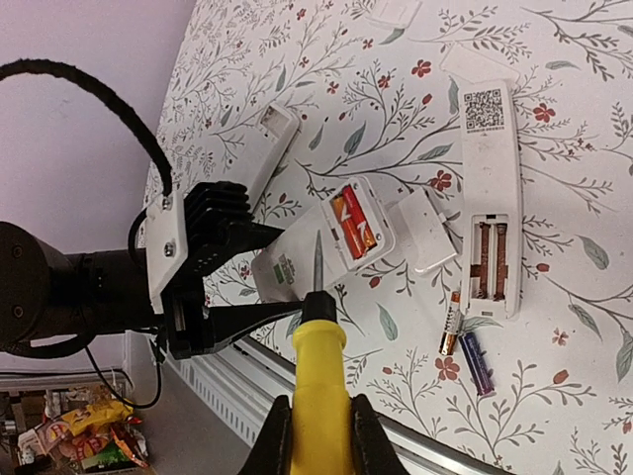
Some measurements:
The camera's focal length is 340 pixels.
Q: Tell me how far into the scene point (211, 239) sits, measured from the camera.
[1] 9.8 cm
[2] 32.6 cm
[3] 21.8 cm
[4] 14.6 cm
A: [4]
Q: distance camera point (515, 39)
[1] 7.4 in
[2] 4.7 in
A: [1]
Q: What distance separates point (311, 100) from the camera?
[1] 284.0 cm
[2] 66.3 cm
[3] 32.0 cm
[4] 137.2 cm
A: [3]
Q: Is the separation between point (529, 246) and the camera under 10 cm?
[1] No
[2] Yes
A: [1]
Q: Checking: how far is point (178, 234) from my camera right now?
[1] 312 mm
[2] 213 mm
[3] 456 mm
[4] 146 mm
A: [4]
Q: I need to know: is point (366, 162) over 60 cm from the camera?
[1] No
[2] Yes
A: [1]
